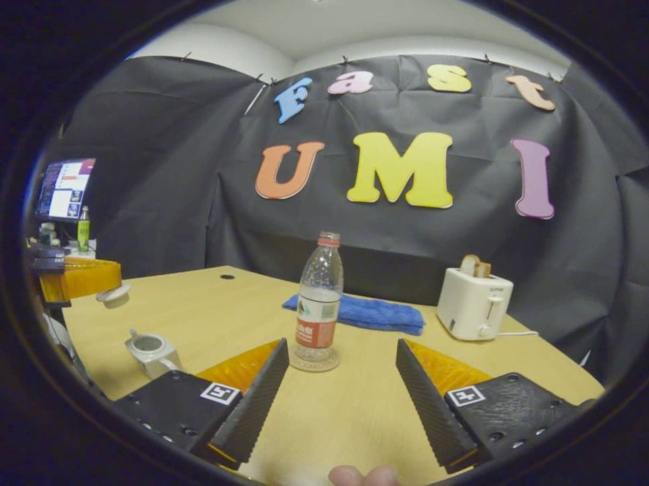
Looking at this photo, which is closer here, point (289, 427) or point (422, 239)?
point (289, 427)

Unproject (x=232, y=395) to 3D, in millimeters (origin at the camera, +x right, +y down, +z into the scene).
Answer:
(-38, 65, 61)

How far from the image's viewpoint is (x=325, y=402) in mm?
194

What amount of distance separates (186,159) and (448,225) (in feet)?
3.954

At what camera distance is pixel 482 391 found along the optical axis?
52 mm

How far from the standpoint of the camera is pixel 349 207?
76.4 centimetres

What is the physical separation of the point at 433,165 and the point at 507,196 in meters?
0.271

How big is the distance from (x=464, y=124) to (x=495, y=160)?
18.6cm

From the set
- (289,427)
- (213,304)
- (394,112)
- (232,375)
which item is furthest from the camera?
(394,112)

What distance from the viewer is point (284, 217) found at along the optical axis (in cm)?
88.3

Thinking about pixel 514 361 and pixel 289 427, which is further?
pixel 514 361

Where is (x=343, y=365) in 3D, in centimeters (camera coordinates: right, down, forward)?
(2.5, 20.5, 28.4)

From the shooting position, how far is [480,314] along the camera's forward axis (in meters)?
0.357

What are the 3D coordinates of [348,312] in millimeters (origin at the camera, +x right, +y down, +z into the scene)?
(53, 176, 475)

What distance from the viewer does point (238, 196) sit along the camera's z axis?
0.998m

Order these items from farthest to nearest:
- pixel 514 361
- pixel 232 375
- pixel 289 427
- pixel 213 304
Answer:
pixel 213 304 > pixel 514 361 > pixel 289 427 > pixel 232 375

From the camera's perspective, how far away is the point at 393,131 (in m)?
0.695

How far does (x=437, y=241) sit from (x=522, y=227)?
30.2 centimetres

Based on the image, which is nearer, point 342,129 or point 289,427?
point 289,427

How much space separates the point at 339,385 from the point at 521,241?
2.235ft

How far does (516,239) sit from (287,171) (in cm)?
89.9

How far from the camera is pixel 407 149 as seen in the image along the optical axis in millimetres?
672

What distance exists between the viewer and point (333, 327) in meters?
0.291
